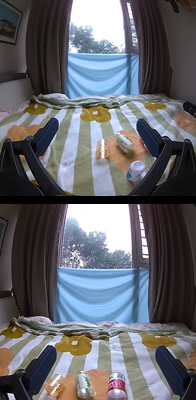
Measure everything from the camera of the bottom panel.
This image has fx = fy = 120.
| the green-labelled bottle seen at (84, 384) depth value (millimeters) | 294 |
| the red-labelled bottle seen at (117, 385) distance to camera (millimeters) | 279 |
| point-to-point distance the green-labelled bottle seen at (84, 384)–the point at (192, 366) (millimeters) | 463 |
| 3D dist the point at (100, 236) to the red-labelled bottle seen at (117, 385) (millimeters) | 1257 |
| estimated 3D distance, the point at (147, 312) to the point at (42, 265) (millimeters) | 1104 |
